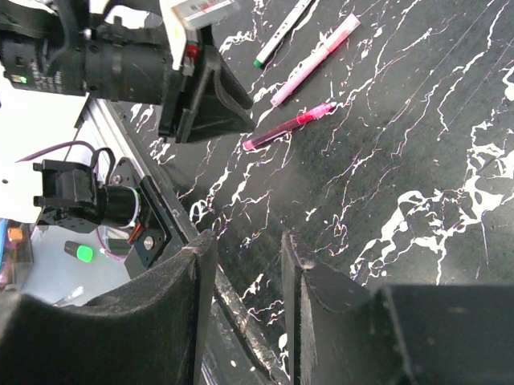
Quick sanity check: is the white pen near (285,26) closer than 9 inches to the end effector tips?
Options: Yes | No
No
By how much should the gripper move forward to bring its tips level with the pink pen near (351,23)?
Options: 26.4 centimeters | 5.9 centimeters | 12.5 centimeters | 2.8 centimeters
26.4 centimeters
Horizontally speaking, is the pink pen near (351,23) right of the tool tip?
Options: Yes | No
Yes
